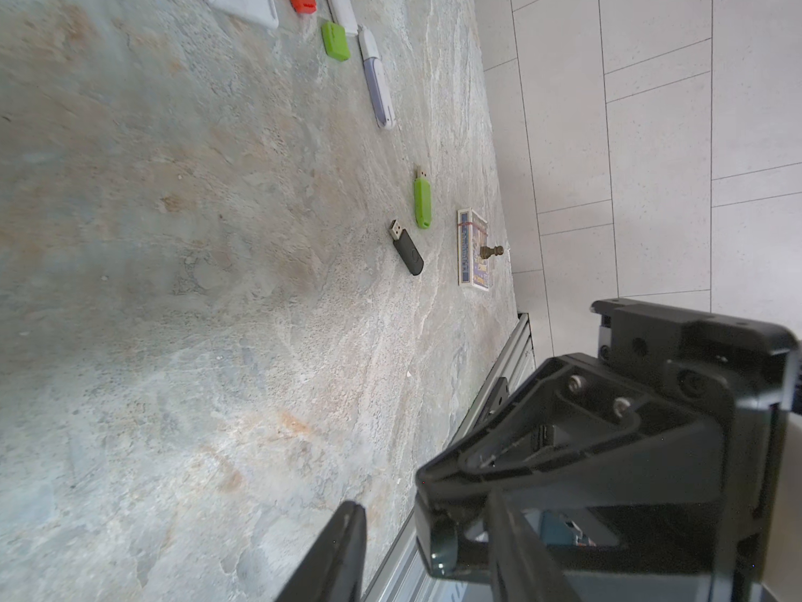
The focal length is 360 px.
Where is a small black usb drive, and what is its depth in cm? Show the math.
Location: (403, 241)
Opposite edges: (391, 222), (419, 273)
Size in the image = √((419 - 391)² + (273 - 222)²) = 58 px
Physical size ≈ 5.0 cm
Depth = focal length × physical size / size in the image = 360 × 5.0 / 58 = 31.0 cm
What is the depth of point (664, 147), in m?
0.55
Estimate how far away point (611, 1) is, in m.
0.51
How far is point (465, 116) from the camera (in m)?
0.48
